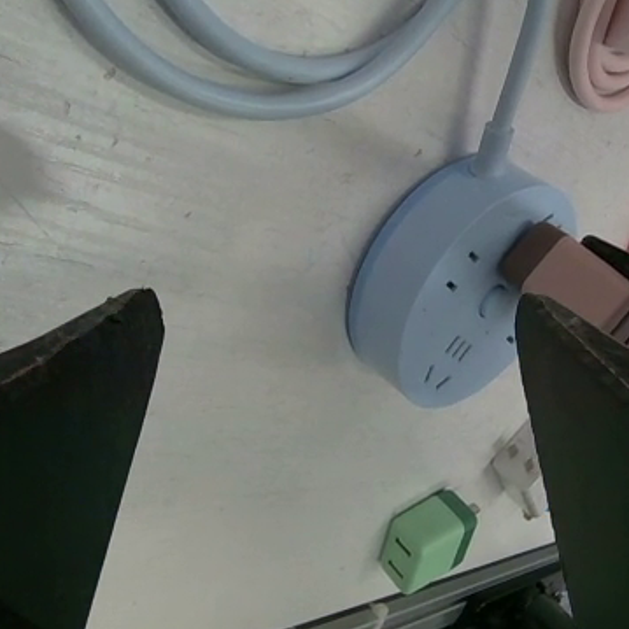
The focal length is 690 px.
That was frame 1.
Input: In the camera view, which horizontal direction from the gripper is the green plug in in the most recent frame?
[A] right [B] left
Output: A
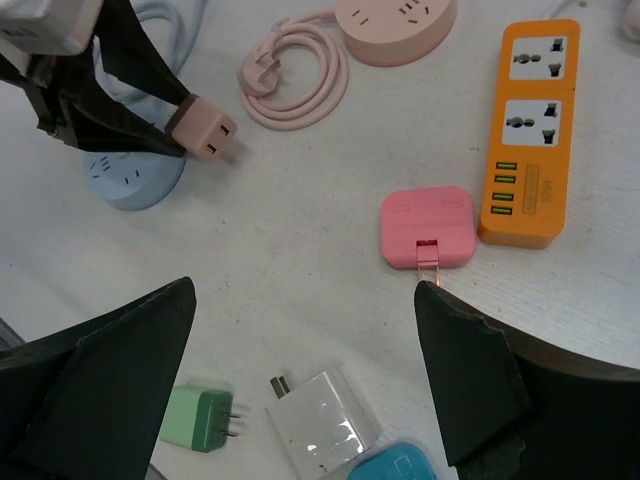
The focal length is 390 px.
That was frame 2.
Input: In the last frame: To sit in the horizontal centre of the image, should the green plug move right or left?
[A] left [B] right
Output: B
